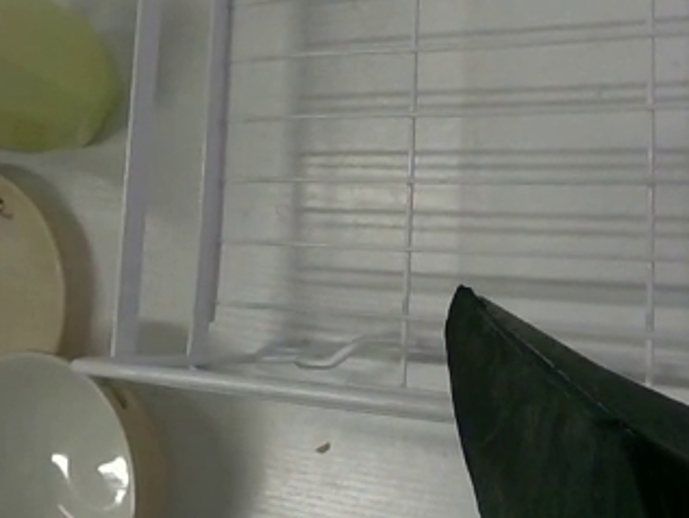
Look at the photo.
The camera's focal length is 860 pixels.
Can you tell how far the bowl at x=40, y=482 is from the camera? Reply in plain English.
Answer:
The camera sees the bowl at x=40, y=482 at a depth of 42.6 centimetres.
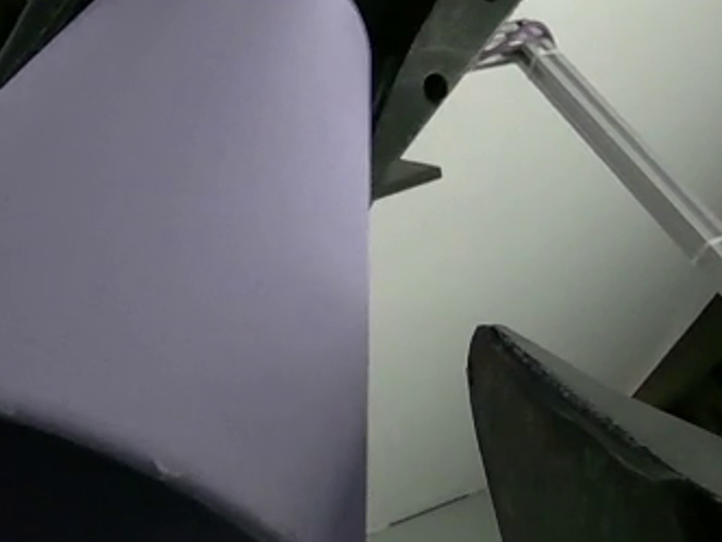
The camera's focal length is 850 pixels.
Can you tell how far the tumbler at x=135, y=294 is from the camera? Reply in plain English.
Answer:
The camera sees the tumbler at x=135, y=294 at a depth of 8.7 centimetres.
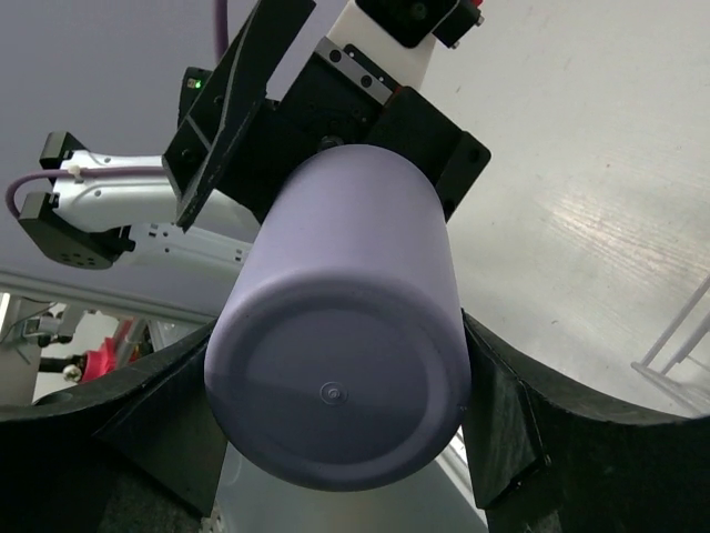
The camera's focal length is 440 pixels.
Can you tell how far the tumbler at x=338, y=366 is from the camera? Reply in plain English.
Answer:
The camera sees the tumbler at x=338, y=366 at a depth of 9.3 centimetres.
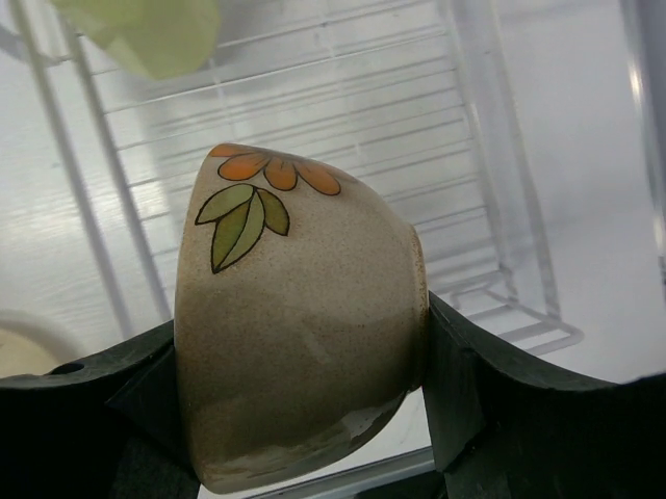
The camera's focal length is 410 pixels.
Can you tell how far the speckled bowl at x=298, y=311 is from the camera? Reply in plain English.
Answer:
The camera sees the speckled bowl at x=298, y=311 at a depth of 10.2 centimetres.
